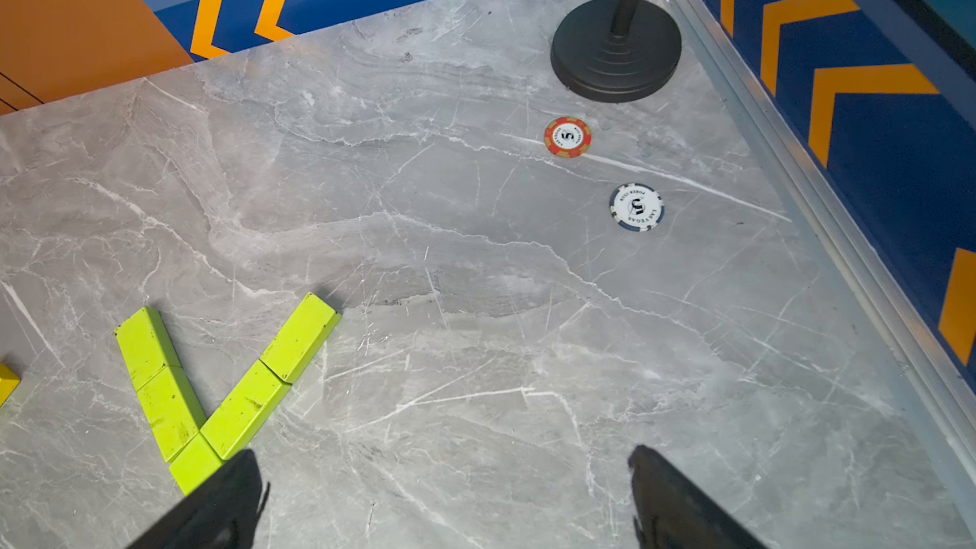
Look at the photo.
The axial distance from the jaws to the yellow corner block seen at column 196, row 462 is 11.3 centimetres.
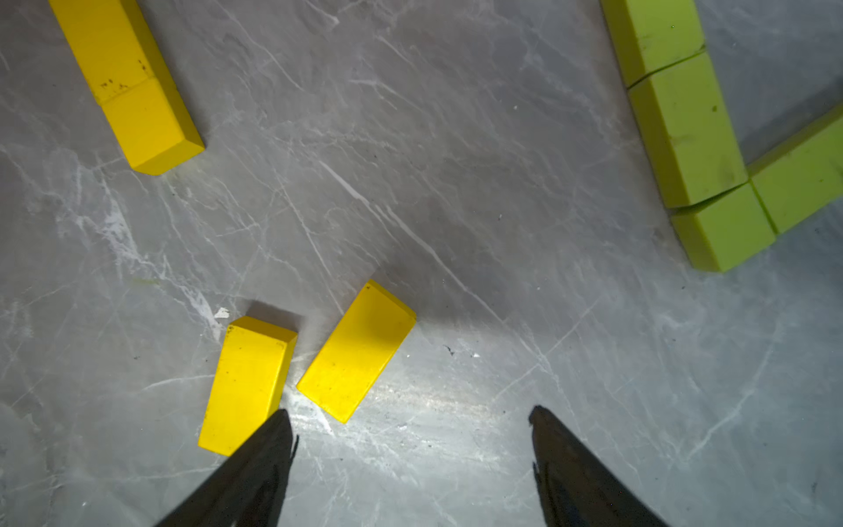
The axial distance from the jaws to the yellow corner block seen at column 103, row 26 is 10.3 centimetres.
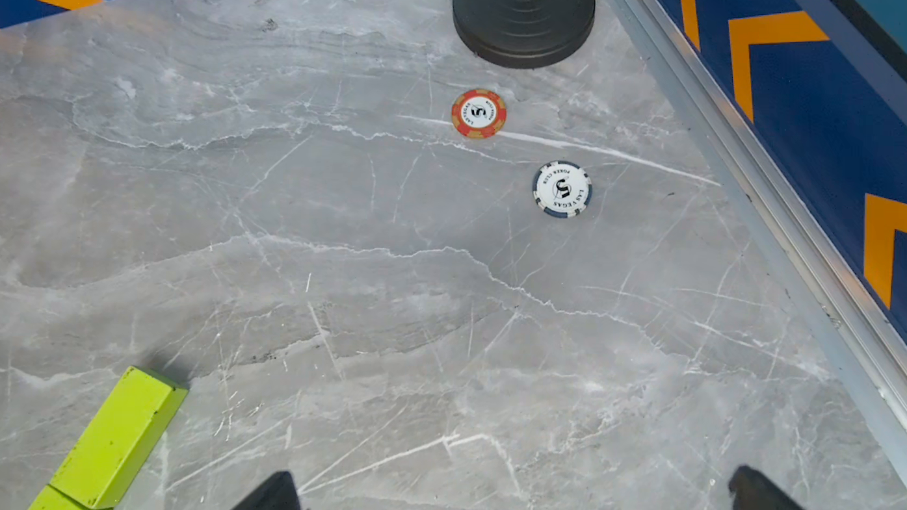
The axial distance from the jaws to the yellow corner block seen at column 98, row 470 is 8.8 centimetres.
